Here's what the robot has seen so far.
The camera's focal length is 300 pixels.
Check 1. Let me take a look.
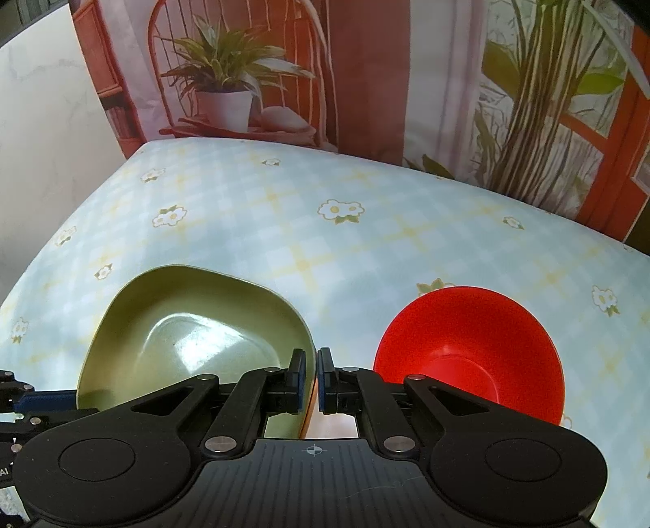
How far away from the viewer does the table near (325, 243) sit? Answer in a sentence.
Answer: It's about 28.2 cm away.
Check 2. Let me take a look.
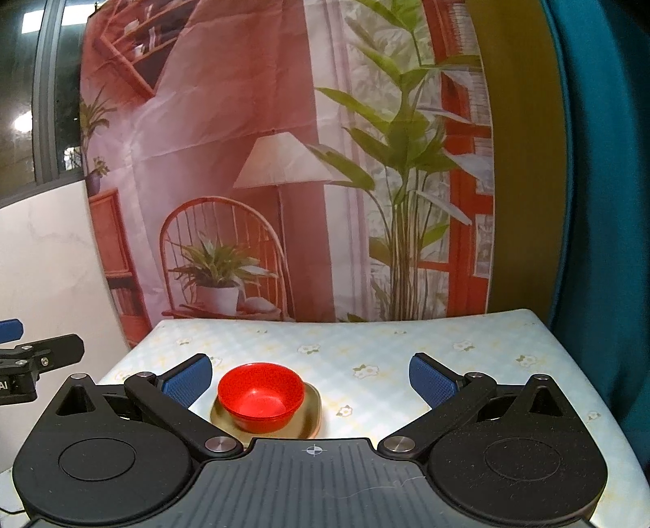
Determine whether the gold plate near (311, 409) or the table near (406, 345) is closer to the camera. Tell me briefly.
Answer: The gold plate, I think.
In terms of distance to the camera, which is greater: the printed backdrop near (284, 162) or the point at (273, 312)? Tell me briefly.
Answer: The point at (273, 312).
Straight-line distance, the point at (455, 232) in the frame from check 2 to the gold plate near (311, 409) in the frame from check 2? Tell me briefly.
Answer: roughly 48.8 cm
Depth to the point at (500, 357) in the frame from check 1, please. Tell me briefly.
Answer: 17.1 cm or so.
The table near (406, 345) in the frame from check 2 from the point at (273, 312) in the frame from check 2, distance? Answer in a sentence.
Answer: The distance is about 38.8 cm.
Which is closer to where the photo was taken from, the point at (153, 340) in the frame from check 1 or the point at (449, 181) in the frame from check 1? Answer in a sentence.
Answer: The nearer one is the point at (153, 340) in the frame from check 1.
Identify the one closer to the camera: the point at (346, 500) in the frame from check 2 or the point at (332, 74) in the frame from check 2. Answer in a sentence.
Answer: It's the point at (346, 500) in the frame from check 2.
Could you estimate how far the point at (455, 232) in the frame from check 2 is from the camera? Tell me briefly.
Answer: Maybe 62.4 cm.
